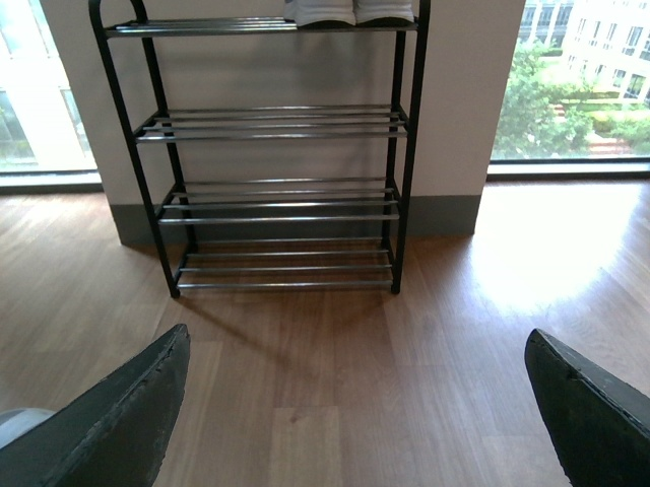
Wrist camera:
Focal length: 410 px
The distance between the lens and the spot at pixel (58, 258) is 102.5 cm.
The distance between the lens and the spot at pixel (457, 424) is 63.2 cm.
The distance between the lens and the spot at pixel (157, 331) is 80.2 cm.
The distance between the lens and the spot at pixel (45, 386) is 69.4 cm.
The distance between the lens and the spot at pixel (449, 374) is 71.1 cm.
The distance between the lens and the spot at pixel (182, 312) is 84.8 cm.
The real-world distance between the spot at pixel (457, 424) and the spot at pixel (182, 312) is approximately 57.0 cm.
